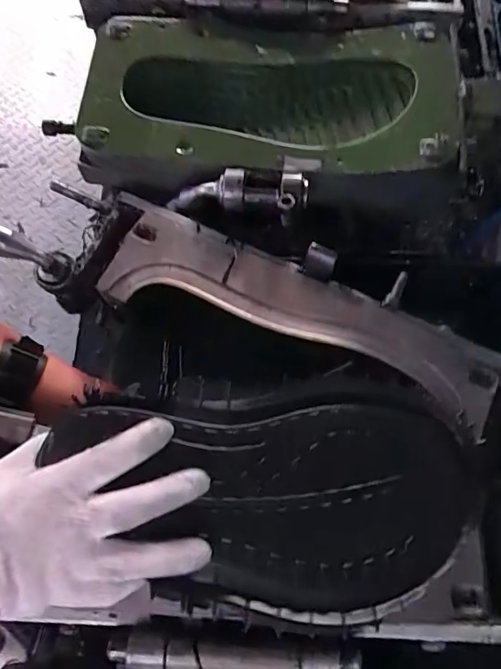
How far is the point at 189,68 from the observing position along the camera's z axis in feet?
1.584

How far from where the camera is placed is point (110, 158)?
0.440 metres

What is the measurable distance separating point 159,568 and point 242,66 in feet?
1.490

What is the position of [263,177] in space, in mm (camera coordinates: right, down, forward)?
(11, -143, 436)

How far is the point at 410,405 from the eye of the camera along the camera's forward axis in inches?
14.06

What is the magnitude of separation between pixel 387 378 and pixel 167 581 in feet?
0.680

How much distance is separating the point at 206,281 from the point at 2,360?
17.4 centimetres

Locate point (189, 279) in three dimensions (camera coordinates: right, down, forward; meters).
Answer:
(-0.051, -0.046, 0.405)

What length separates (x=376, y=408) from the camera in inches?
13.61

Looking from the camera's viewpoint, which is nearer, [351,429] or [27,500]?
[27,500]

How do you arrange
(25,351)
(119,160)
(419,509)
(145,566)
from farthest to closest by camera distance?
(119,160) → (25,351) → (419,509) → (145,566)

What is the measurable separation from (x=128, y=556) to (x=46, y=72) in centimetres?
158.3

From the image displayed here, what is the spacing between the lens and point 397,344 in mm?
381

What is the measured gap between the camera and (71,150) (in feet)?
4.295

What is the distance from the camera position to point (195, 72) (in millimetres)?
484

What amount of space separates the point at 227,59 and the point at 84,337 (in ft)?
1.091

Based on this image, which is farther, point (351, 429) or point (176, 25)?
point (176, 25)

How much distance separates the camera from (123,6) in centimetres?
48.9

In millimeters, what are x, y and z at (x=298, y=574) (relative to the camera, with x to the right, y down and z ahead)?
(30, 151, 301)

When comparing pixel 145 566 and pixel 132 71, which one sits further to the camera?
pixel 132 71

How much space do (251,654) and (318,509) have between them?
0.327ft

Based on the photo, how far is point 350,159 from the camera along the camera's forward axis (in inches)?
17.25

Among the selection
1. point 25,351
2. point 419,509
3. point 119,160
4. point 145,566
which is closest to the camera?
point 145,566
